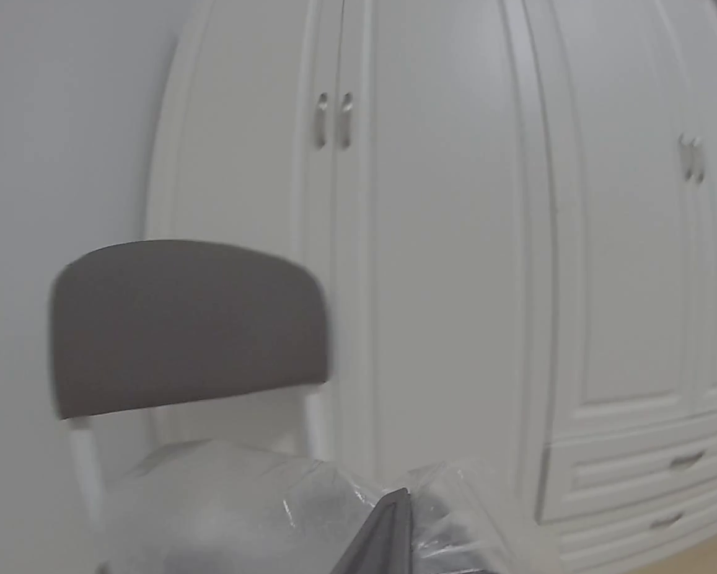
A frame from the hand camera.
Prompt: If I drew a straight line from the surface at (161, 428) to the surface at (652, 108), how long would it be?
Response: 127.1 centimeters.

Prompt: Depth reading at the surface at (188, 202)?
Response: 60.3 centimeters.

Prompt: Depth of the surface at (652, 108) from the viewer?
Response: 49.5 centimeters.

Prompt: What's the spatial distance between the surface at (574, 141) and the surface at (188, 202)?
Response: 75.4 centimeters.

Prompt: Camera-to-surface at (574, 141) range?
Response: 51.7 centimeters.

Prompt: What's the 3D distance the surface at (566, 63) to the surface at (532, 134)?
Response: 21.8 centimeters.

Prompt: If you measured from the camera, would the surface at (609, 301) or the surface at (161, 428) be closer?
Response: The surface at (609, 301).

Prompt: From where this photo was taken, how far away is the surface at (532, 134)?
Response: 52.7 centimeters.

